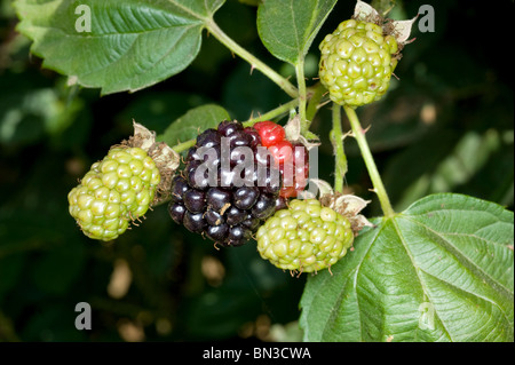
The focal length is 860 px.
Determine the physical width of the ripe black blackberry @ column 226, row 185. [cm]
Roughly 1.9cm.
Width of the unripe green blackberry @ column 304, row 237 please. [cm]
Approximately 1.2cm.
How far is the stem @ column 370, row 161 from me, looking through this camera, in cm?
I'd estimate 15.5cm.
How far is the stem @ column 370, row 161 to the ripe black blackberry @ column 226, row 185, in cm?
They're about 3.0cm apart.
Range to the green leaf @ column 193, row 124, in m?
I'd estimate 0.165m.
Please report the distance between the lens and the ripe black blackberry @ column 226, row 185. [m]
0.139m.
